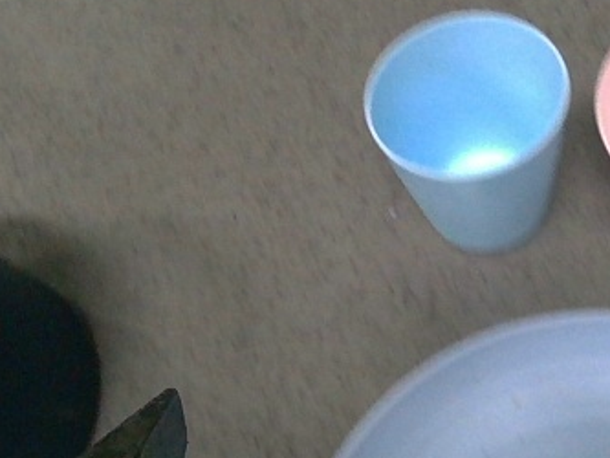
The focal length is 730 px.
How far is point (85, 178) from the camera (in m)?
0.406
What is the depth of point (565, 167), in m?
0.344
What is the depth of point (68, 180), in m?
0.407
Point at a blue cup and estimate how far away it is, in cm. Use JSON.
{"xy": [468, 98], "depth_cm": 31.3}
